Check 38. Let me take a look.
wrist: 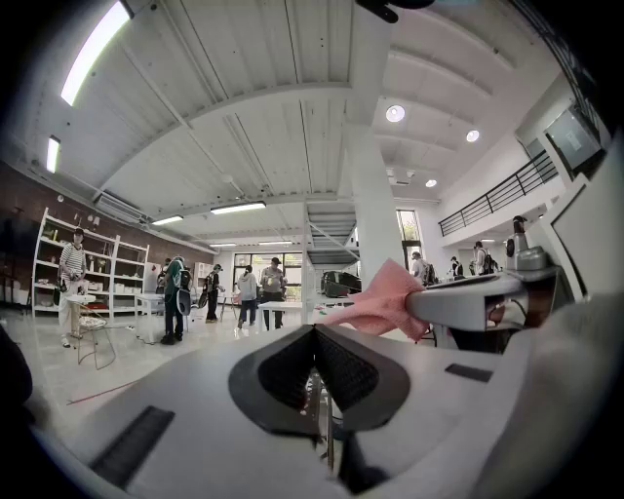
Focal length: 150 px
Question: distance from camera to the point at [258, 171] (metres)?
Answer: 2.36

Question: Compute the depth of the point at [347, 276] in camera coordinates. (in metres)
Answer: 1.47

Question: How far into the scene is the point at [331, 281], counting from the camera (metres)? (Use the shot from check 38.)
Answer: 1.43

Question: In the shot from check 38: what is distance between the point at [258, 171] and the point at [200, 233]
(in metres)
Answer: 4.05

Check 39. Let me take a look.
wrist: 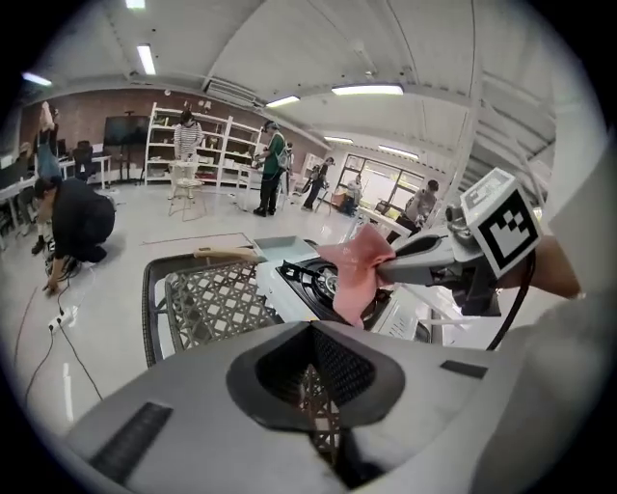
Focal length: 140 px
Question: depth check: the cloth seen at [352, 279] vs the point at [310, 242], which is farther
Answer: point at [310, 242]

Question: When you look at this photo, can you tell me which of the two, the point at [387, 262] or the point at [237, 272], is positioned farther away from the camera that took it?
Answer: point at [237, 272]

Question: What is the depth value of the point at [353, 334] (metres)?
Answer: 0.08

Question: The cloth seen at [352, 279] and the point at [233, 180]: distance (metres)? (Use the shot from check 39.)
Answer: 4.73

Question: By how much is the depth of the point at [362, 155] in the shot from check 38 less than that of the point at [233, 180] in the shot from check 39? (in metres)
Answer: 2.57

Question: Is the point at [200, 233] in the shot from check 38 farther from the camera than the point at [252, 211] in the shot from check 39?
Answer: yes

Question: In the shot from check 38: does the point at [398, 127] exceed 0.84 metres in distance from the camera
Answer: yes

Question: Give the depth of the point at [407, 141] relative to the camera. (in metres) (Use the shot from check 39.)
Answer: 3.07

